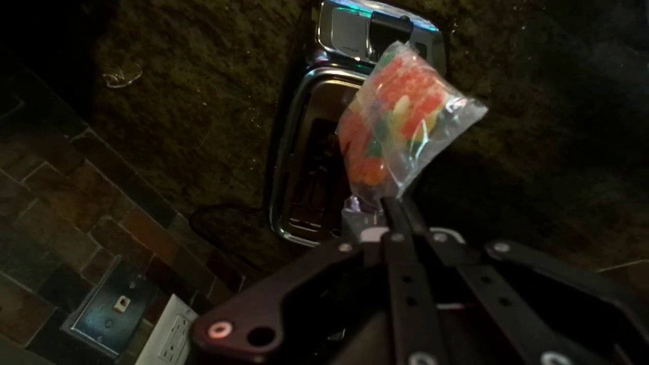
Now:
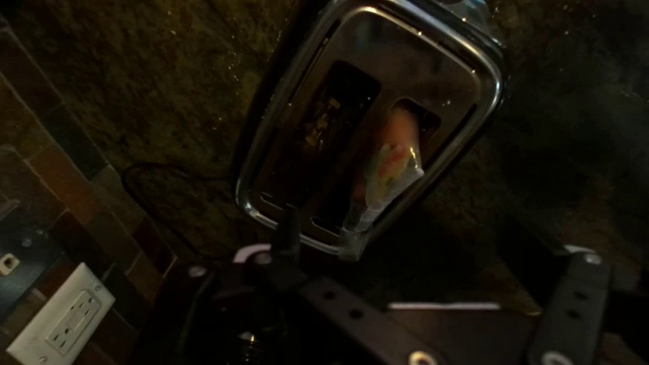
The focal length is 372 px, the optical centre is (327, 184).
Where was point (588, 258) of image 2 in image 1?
on the gripper
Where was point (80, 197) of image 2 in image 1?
[162, 243]
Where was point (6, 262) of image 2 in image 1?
[121, 302]
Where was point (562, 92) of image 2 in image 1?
[536, 77]
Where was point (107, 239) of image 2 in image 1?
[188, 272]
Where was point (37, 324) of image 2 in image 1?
[151, 345]
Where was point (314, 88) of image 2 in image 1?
[305, 139]
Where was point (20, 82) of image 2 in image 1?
[105, 166]
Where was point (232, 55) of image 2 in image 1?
[252, 110]
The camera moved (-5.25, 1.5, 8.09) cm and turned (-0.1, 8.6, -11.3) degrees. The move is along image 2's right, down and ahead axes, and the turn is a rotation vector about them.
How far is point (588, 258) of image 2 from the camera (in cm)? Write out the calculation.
In image 1: it moves with the camera, so can't triangulate
Estimated depth ≈ 11.5 cm
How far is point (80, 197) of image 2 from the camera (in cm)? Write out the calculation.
In image 1: (162, 243)
Lens distortion: small
Corrected for the turn = (162, 243) rotated by (0.1, -8.6, 11.3) degrees = (81, 205)
Parallax in y = 205 − 197 = 8 px, too small to triangulate
Estimated depth ≈ 48.6 cm
